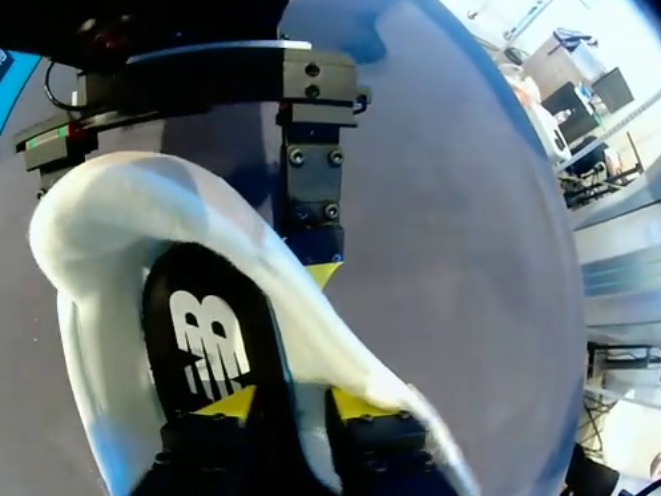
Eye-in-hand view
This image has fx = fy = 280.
Between the point at (407, 371) and the black insole located at (210, 341), the one closer to the camera is the black insole located at (210, 341).
Between the point at (210, 134) and the point at (305, 329), the one closer to the camera is the point at (305, 329).
Between the point at (439, 251) and the point at (311, 130), the one closer to the camera is the point at (311, 130).
